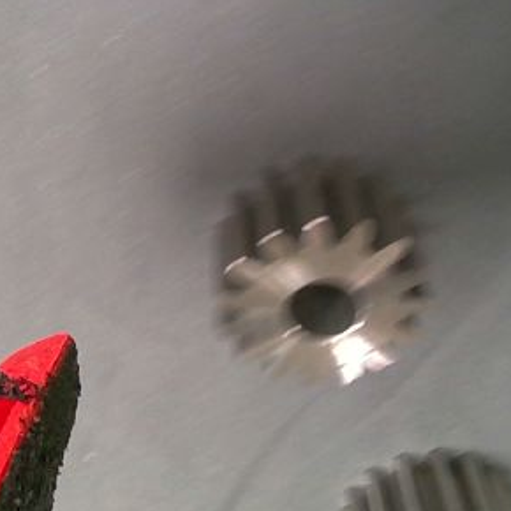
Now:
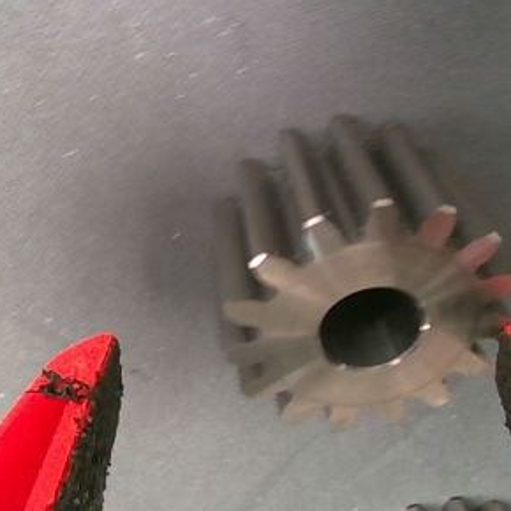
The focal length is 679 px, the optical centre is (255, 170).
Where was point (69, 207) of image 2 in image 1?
[126, 214]
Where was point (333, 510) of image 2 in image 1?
[335, 458]
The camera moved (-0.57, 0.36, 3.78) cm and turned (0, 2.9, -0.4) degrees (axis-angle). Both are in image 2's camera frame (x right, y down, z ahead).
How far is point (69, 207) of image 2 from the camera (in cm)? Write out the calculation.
Match in image 1: (126, 214)
Lens distortion: small
Corrected for the turn = (126, 214) rotated by (0, -2.9, 0.4) degrees = (90, 213)
Disparity in x = 90 - 69 = 21 px
Pixels from centre = 90 - 255 = -165 px
Depth = (focal length · move right - pixels from centre · move ahead) / disparity = (679 · (-0.57) - (-165) · 3.78) / 21 = (-387.03 - (-623.7)) / 21 = 236.67 / 21 = 11.3 cm
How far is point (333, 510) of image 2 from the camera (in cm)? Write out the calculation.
Match in image 1: (335, 458)
Lens distortion: small
Corrected for the turn = (335, 458) rotated by (0, -2.9, 0.4) degrees = (298, 457)
Disparity in y = 457 - 510 = -53 px
Pixels from centre = 457 - 170 = 287 px
Depth = (focal length · move down - pixels from centre · move ahead) / disparity = (679 · 0.36 - 287 · 3.78) / (-53) = (244.44 - 1084.86) / (-53) = -840.42 / (-53) = 15.9 cm
